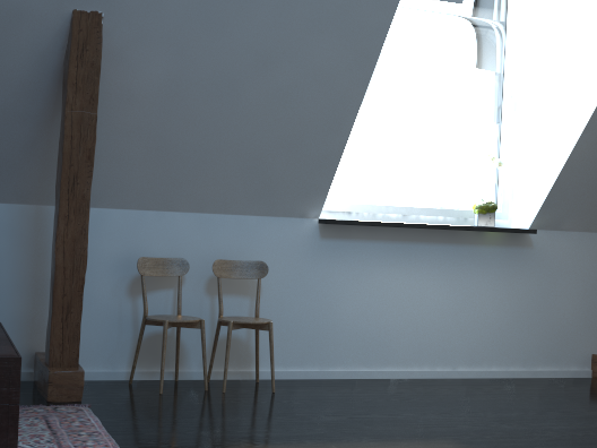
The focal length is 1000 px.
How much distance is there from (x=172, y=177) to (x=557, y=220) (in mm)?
2554

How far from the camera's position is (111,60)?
16.0 ft

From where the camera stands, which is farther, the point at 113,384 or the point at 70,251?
the point at 113,384

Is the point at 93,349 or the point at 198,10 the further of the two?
the point at 93,349

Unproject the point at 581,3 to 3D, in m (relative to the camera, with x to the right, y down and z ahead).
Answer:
(1.68, -1.31, 6.04)

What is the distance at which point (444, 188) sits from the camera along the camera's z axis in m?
22.7

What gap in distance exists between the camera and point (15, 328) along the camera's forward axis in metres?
5.35

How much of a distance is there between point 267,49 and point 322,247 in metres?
1.40

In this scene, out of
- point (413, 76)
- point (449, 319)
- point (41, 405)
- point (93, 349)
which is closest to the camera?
point (41, 405)

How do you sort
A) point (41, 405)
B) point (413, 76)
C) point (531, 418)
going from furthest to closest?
point (413, 76)
point (531, 418)
point (41, 405)

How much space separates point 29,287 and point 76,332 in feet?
1.95

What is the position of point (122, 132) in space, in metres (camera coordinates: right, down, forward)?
(-0.91, -0.47, 5.19)

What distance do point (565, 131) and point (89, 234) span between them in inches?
114

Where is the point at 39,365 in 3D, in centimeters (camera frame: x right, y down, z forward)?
(-134, 73, 511)

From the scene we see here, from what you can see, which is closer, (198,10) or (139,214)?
(198,10)

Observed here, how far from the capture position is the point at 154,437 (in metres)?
4.19

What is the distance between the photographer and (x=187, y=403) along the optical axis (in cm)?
498

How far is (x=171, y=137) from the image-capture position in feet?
17.3

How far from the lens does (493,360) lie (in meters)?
6.38

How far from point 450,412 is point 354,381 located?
92 cm

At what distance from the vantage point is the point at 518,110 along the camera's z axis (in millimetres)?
6621

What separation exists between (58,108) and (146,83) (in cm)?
46

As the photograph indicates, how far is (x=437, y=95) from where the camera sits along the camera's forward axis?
2273cm
